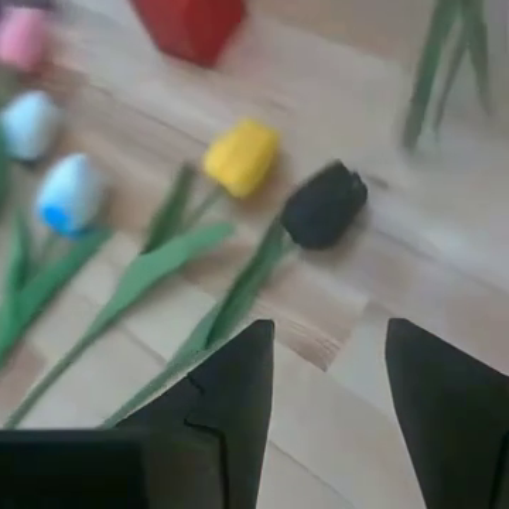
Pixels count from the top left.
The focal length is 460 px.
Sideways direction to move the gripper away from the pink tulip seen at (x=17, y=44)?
right
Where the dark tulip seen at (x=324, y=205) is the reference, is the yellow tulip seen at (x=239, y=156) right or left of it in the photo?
left
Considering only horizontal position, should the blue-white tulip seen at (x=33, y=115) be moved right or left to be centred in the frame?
right
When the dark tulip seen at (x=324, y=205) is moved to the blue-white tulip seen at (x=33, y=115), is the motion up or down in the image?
up
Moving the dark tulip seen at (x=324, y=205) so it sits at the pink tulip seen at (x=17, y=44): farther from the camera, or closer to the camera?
farther
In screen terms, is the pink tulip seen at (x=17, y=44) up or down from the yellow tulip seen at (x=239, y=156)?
up
